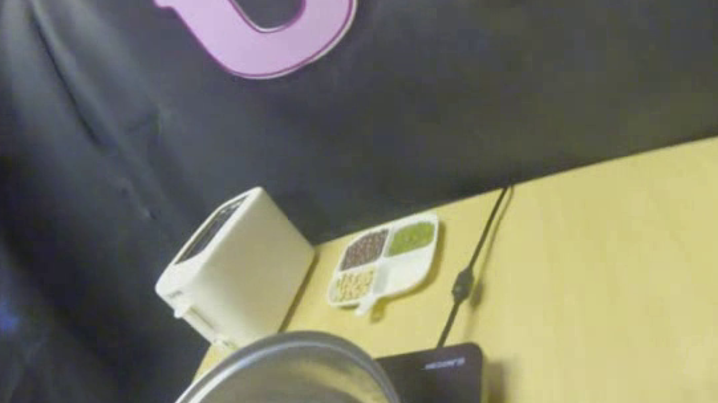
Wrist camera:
depth check: pixel (206, 122) vs pixel (384, 281), which is farther
Pixel (206, 122) lies farther out.
depth check: pixel (458, 375) vs pixel (568, 32), which is farther
Pixel (568, 32) lies farther out.
depth check: pixel (639, 362) vs pixel (690, 84), which is farther
Pixel (690, 84) lies farther out.
What's the spatial distance between pixel (690, 84) and pixel (568, 32)?
That's roughly 158 millimeters.
What's the distance from my viewpoint to pixel (428, 240)?
Depth: 468 millimeters.
